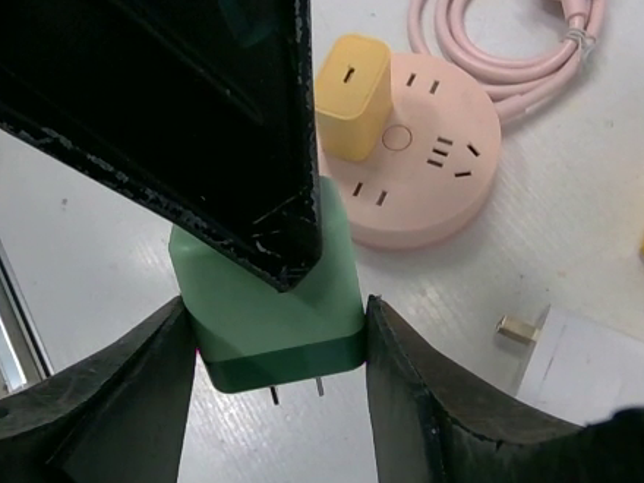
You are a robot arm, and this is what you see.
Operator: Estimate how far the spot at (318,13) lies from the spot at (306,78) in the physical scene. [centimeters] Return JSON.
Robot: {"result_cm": 27.4}
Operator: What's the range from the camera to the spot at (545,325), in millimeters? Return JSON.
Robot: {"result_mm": 247}
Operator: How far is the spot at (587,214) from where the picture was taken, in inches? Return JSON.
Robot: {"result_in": 11.4}
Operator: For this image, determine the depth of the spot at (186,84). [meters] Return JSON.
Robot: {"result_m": 0.094}
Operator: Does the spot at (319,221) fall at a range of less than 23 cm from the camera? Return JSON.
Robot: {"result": true}
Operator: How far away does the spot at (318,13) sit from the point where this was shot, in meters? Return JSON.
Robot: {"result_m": 0.352}
